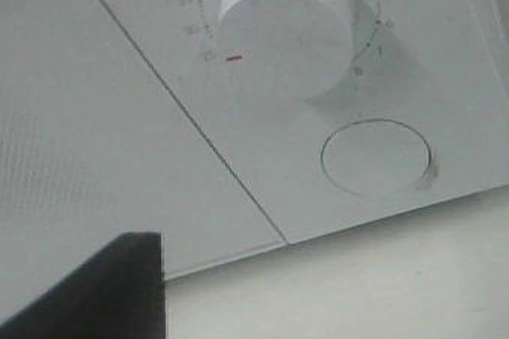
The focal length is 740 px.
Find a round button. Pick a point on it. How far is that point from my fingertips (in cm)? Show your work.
Where the fingertips would meet: pixel (361, 287), depth ≈ 12.0 cm
Round button: pixel (378, 157), depth ≈ 23.9 cm
Ahead = object depth - fingertip depth = 23.9 - 12.0 = 11.9 cm
Right of the fingertips ≈ 0.6 cm
Down from the fingertips ≈ -1.1 cm
Distance = sqrt(ahead^2 + right^2 + down^2) = sqrt(11.9^2 + 0.6^2 + (-1.1)^2) = 12.0 cm
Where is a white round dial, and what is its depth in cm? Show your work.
Position in the image: (285, 27)
Edge pixels: (218, 23), (352, 28)
Apparent span = sqrt((352 - 218)^2 + (28 - 23)^2) = 134 px
Physical span ≈ 3.3 cm
Depth = focal length * physical span / apparent span = 740 * 3.3 / 134 = 18.2 cm
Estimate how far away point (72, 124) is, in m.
0.230
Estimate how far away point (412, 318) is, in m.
0.248
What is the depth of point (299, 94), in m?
0.200
